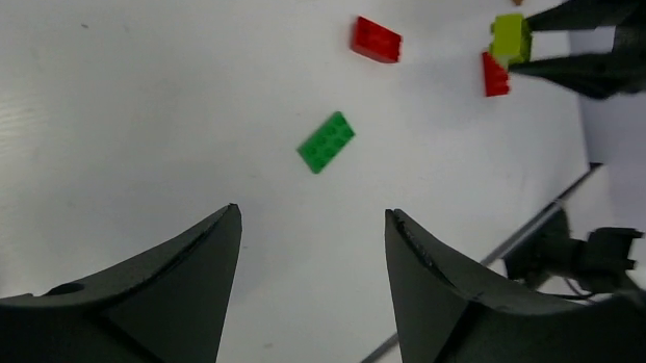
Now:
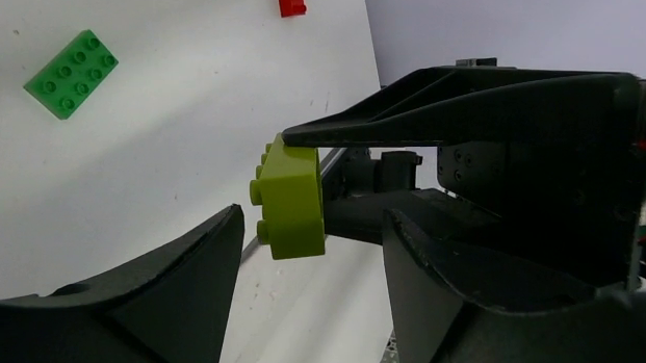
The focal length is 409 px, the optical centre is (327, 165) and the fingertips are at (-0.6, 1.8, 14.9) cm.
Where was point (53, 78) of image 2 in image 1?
[315, 145]
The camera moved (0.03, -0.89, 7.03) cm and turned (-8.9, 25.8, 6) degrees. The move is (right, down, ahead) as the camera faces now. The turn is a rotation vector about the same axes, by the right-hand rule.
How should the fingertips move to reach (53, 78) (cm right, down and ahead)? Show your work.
Match in image 1: (315, 145)
Lens distortion: too large to triangulate
Depth ≈ 28.0 cm
Right of the camera ≈ -19.0 cm
Down from the camera ≈ -6.1 cm
Offset = (right, down, depth) - fingertips = (-19.0, -6.1, 28.0) - (-0.6, 1.8, 14.9) = (-18.4, -7.9, 13.1) cm
Is that point where the fingertips would close? no
